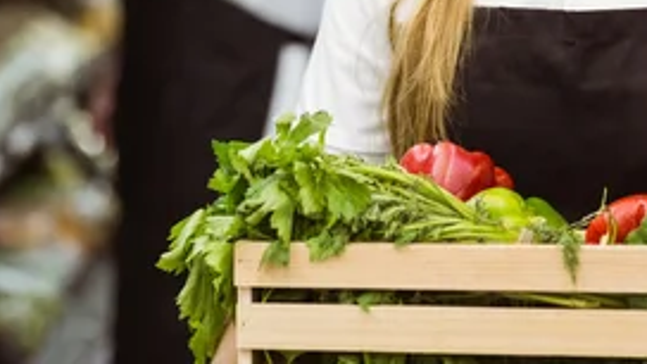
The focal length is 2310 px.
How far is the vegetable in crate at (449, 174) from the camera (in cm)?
213.1
